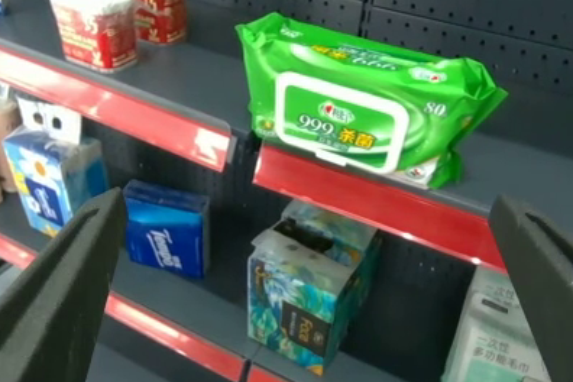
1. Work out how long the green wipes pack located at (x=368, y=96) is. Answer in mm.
193 mm
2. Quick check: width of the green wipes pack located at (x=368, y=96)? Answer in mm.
104 mm
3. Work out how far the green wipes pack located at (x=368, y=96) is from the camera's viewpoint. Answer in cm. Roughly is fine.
37 cm
